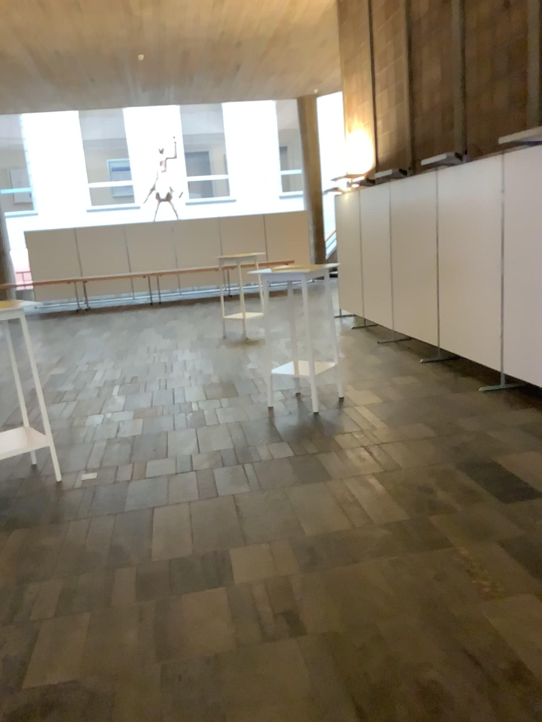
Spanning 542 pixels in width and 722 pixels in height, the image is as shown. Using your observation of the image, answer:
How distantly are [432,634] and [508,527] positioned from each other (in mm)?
900

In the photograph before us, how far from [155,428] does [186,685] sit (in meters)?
2.85

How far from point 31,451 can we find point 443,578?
274 cm

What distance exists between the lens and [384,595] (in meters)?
2.44

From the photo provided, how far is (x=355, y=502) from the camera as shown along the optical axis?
3273 mm

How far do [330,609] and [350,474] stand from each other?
1324 millimetres

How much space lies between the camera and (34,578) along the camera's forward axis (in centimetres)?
279

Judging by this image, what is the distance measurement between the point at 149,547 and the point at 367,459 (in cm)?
152

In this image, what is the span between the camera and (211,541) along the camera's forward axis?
2980 millimetres

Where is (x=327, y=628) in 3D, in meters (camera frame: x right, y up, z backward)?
(0.21, -1.03, -2.27)

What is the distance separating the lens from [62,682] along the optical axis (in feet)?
6.94

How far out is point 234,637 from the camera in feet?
7.43

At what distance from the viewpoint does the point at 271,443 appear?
4297 mm

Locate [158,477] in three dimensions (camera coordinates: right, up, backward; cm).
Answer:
(-74, -76, -385)

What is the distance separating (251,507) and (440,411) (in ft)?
6.36

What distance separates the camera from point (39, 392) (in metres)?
4.14

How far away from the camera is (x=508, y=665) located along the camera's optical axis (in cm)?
201

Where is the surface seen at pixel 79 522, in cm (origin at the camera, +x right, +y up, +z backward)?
(-107, -91, -332)
